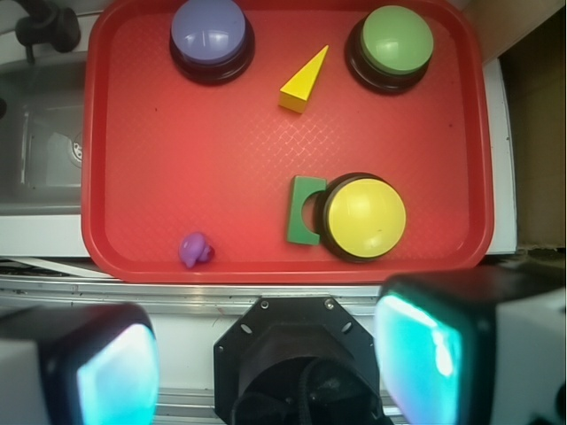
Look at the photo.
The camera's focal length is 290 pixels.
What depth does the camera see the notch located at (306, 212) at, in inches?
11.2 inches
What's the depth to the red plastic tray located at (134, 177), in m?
0.295 metres
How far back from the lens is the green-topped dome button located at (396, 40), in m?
0.266 metres
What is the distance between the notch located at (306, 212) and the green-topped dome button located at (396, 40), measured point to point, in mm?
185 millimetres
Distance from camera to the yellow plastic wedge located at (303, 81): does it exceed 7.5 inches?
Yes
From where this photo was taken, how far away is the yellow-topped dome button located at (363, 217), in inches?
10.3 inches
